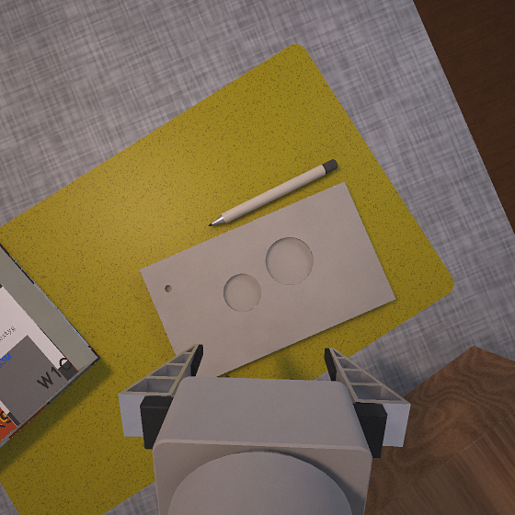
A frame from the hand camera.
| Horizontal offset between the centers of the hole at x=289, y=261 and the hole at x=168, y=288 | 4.3 inches |
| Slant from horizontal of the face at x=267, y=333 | 0° |
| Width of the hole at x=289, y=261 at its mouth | 1.7 inches |
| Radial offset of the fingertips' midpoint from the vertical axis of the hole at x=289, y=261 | 2.2 inches |
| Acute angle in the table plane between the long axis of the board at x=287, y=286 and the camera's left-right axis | 23° |
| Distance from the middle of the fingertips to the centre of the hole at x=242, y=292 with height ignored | 1.1 inches |
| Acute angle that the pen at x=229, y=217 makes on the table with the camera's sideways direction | 26° |
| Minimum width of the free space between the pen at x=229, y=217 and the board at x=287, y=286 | 0.3 inches |
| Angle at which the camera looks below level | 89° |
